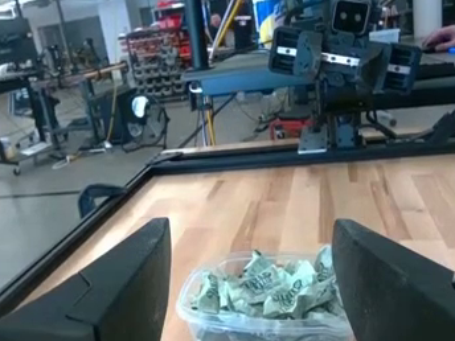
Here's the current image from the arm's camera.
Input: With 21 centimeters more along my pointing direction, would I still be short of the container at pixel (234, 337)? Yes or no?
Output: No.
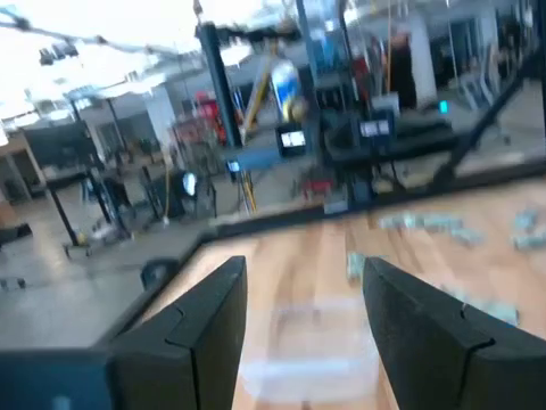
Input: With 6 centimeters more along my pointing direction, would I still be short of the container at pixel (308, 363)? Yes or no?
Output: Yes.
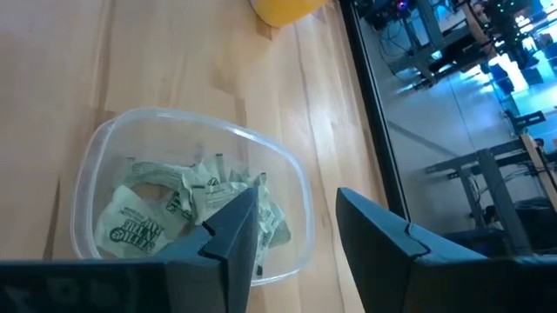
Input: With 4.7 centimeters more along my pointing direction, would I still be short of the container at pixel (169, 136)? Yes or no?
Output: Yes.
